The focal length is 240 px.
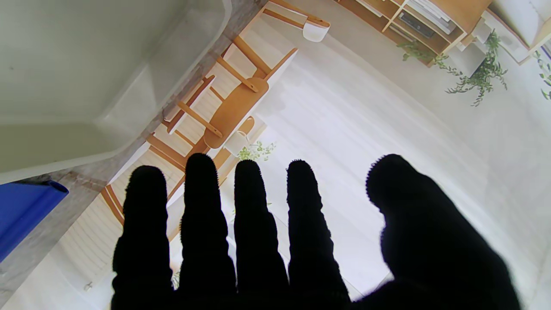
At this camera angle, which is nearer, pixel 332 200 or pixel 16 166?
pixel 16 166

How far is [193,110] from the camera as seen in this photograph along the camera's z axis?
19.58 inches

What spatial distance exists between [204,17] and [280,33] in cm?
25.7

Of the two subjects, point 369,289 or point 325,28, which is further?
point 325,28

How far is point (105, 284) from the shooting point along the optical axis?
0.454m

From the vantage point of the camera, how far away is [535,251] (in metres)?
0.458

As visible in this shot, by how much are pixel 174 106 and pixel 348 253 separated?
448 millimetres

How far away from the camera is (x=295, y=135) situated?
1.534 feet

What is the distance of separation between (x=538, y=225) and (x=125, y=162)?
2.760 feet

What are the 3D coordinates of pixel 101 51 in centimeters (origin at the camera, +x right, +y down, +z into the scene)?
(-15.1, -9.5, 20.9)

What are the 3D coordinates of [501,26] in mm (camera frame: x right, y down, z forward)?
(488, -274, 484)

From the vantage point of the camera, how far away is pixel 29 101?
18.4 centimetres

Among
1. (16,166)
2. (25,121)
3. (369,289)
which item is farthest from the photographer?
(369,289)

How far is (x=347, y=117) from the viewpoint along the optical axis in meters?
0.461

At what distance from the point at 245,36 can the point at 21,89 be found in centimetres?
40.4

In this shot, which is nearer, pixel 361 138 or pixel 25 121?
pixel 25 121

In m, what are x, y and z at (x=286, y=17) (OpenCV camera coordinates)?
(0.034, -0.292, 0.491)

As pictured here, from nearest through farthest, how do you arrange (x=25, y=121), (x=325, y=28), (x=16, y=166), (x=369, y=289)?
(x=16, y=166) < (x=25, y=121) < (x=369, y=289) < (x=325, y=28)

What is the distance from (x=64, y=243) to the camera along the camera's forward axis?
0.463 meters

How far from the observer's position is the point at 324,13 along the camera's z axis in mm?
484

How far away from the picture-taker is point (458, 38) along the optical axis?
459mm

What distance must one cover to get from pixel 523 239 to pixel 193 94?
725 mm

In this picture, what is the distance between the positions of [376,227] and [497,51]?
0.441 meters
